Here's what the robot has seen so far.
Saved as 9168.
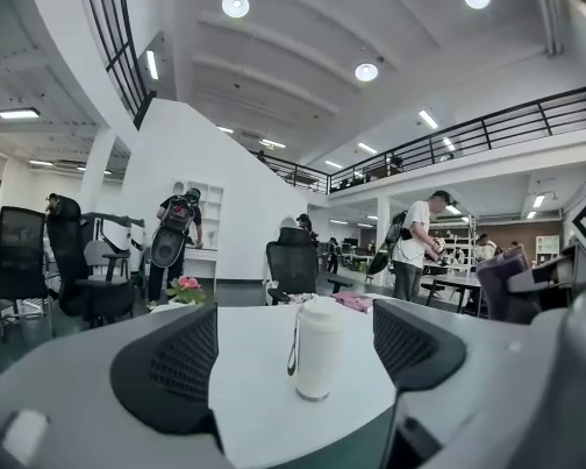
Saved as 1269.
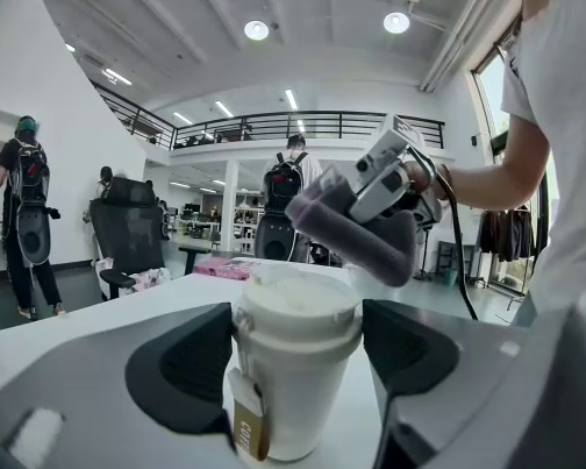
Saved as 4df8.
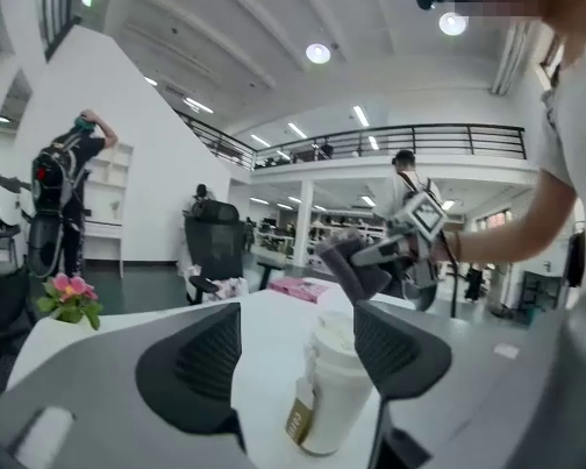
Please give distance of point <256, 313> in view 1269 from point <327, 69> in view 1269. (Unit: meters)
5.51
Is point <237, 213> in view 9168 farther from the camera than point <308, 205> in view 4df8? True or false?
False
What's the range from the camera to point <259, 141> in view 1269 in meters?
3.83
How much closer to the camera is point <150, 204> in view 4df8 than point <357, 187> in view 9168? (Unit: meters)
2.47
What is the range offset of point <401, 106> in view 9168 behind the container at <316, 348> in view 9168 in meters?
3.33
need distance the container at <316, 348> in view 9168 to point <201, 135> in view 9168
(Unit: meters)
4.04
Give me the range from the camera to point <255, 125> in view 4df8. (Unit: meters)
5.67
